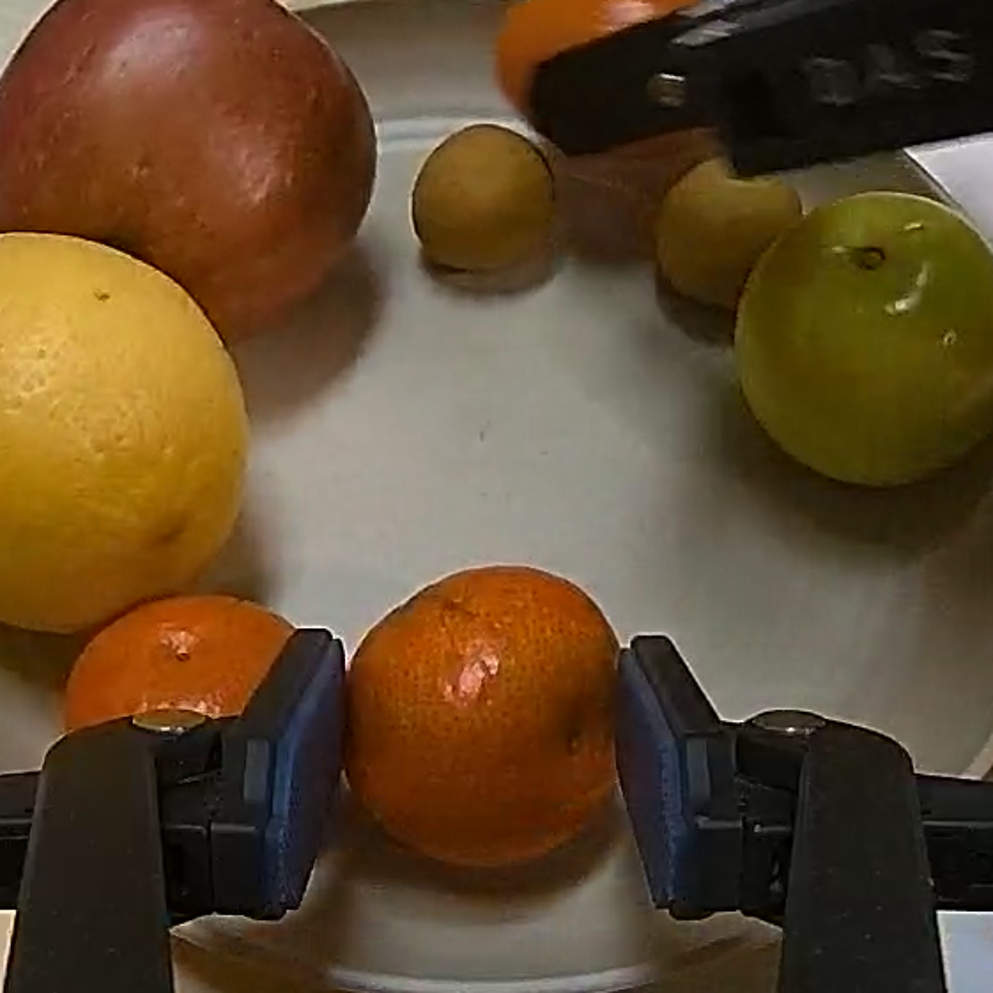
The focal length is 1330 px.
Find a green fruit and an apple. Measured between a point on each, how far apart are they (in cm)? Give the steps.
Green fruit: at (875, 337), depth ~ 19.6 cm
Apple: at (174, 165), depth ~ 19.5 cm
Offset across the image ~ 10.9 cm
Depth offset = 19.6 - 19.5 = 0.1 cm
Distance = sqrt(offset across the image**2 + depth offset**2) = sqrt(10.9**2 + 0.1**2) = 10.9 cm
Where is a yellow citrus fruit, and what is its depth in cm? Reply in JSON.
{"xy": [50, 431], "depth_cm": 16.3}
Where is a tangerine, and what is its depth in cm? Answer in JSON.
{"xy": [482, 714], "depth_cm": 15.4}
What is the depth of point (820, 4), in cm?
14.3
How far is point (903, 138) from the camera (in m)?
0.144
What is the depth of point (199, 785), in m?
0.108
